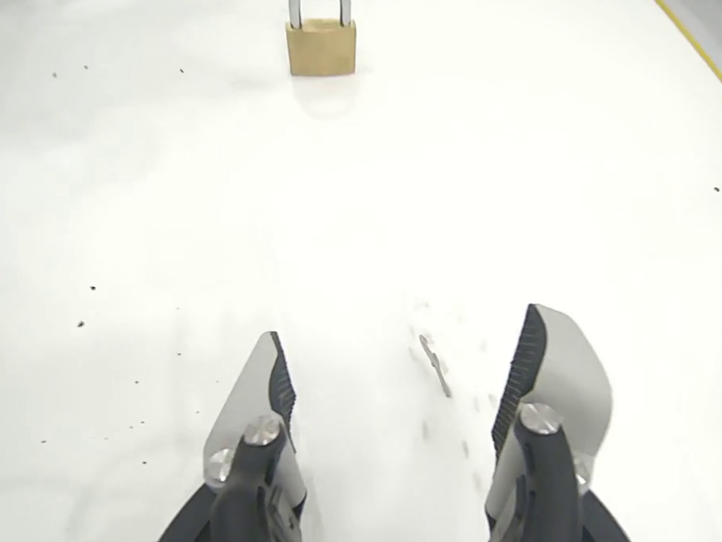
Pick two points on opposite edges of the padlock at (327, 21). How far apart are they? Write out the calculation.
Real size ≈ 4.3 cm
Edge pixels: (288, 21), (354, 21)
Size in the image = 354 − 288 = 66 px
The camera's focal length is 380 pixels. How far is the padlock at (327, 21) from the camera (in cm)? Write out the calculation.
Depth = focal length × real size ÷ size in the image = 380 × 4.3 ÷ 66 = 24.8 cm
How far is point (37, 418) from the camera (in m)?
0.178
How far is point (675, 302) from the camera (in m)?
0.229
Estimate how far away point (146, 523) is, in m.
0.167
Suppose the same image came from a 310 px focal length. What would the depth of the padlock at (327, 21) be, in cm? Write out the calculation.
Depth = focal length × real size ÷ size in the image = 310 × 4.3 ÷ 66 = 20.2 cm
